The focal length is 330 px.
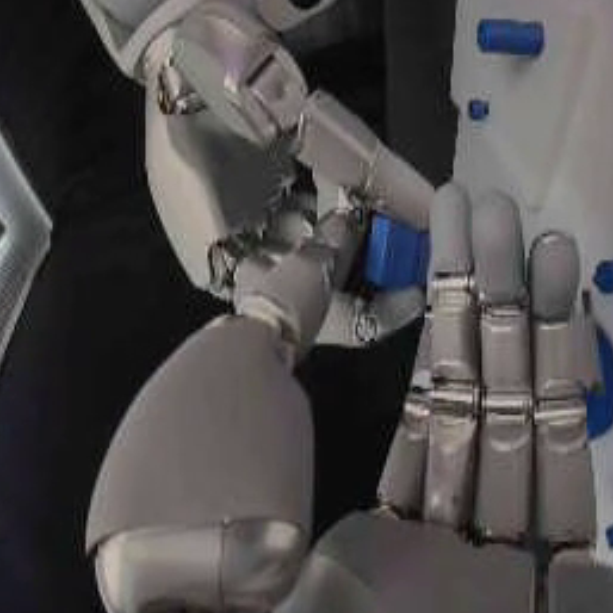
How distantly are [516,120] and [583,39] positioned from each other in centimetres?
7.1

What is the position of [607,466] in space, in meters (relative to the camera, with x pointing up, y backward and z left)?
(-0.075, -0.126, -0.173)

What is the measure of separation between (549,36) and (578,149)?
52 millimetres

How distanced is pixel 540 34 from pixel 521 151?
0.216ft

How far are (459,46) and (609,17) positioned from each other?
158 millimetres

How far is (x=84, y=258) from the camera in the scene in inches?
50.66

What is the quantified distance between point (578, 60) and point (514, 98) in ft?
0.198

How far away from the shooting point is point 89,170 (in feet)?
4.499

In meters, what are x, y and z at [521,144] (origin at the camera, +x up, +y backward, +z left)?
(0.088, -0.173, -0.136)

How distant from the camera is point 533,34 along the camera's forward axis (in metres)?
0.125

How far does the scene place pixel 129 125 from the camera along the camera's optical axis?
126.8 centimetres

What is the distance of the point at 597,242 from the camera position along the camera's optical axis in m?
0.126

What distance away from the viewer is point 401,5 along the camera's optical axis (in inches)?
15.83

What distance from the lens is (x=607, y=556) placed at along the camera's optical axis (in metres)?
0.118

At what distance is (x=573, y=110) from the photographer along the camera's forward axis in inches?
4.90

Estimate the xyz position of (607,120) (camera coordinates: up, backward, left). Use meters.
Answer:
(0.075, -0.102, -0.139)

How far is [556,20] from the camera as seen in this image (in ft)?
0.362
